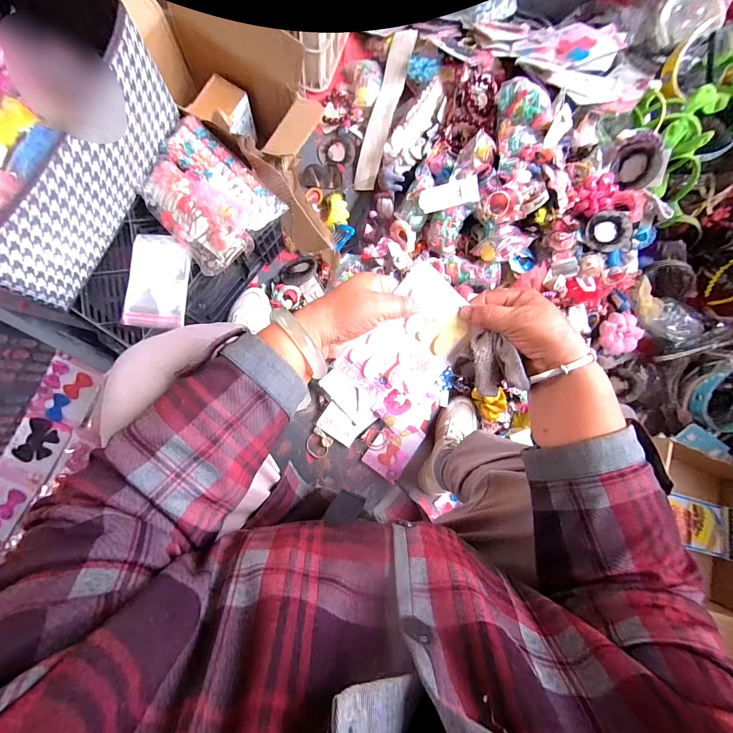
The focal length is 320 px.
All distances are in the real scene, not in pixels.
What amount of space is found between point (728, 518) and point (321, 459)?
921 millimetres

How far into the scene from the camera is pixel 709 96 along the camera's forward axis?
2.269ft

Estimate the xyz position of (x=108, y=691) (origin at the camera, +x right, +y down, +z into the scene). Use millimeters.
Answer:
(-104, 130, 129)

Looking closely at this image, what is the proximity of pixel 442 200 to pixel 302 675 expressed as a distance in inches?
32.93

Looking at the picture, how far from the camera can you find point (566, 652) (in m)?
0.220

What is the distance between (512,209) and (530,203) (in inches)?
1.45

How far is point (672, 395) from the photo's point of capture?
0.799 metres

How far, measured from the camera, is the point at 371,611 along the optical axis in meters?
0.218

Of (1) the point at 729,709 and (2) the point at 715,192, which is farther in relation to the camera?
(2) the point at 715,192

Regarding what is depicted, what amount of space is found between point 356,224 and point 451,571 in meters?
0.781

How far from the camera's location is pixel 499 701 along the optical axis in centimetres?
16.1

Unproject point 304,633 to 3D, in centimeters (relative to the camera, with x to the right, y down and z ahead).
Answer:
(-3.5, 15.1, 18.2)

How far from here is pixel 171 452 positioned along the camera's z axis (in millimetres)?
235

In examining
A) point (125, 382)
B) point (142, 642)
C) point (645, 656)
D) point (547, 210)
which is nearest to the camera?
point (142, 642)

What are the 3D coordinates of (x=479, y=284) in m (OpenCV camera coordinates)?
(0.276, -0.201, 0.785)

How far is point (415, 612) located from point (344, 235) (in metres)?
0.766

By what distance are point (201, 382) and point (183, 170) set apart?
52.0 centimetres

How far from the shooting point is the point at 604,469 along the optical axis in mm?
271

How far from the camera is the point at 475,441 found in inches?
24.54

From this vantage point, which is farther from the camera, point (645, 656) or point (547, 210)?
point (547, 210)

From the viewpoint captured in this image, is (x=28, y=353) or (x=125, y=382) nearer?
(x=125, y=382)

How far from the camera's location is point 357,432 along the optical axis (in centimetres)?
76.5

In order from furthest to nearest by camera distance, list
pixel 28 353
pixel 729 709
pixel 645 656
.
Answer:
pixel 28 353 > pixel 645 656 > pixel 729 709
